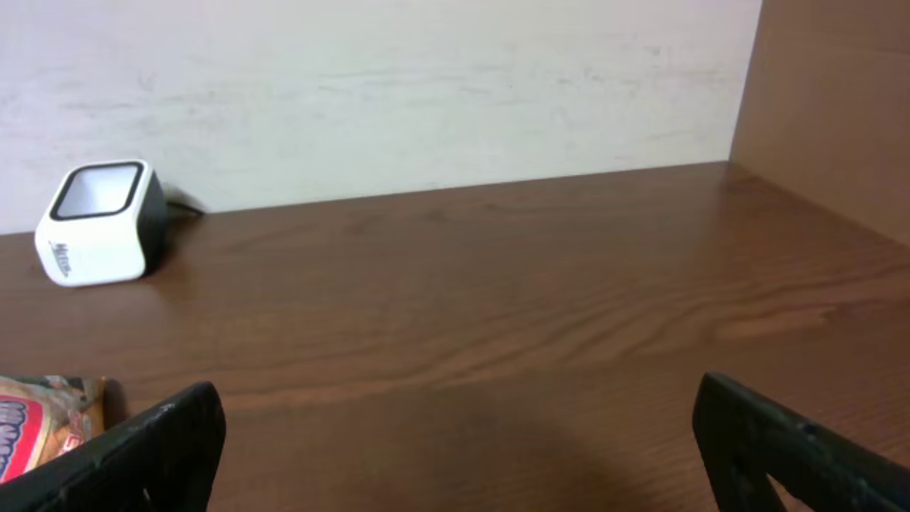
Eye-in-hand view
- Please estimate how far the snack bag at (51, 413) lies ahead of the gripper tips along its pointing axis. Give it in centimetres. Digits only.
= 11.8
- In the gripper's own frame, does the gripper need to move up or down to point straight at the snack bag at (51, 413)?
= down
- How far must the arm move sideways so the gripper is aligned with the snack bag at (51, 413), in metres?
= 0.219 left
